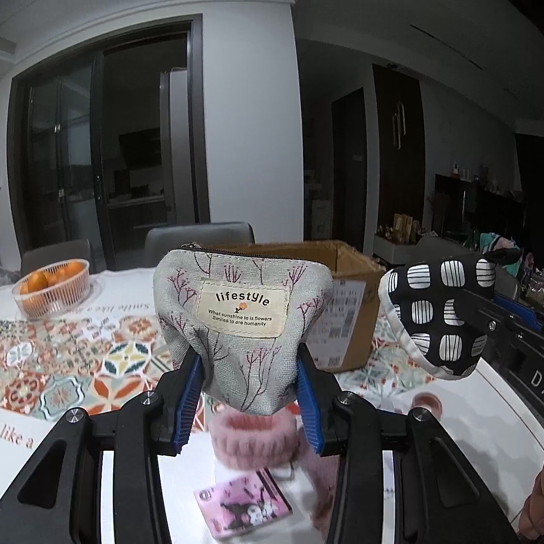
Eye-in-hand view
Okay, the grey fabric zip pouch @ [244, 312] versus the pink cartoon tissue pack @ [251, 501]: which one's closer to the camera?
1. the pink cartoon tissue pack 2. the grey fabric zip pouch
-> 2. the grey fabric zip pouch
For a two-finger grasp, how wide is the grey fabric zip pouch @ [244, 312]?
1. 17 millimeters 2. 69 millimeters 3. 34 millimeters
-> 2. 69 millimeters
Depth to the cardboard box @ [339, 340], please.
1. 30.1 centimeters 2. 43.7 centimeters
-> 1. 30.1 centimeters
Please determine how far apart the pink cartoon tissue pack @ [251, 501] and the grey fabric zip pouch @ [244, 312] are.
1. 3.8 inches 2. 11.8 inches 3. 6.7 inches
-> 3. 6.7 inches
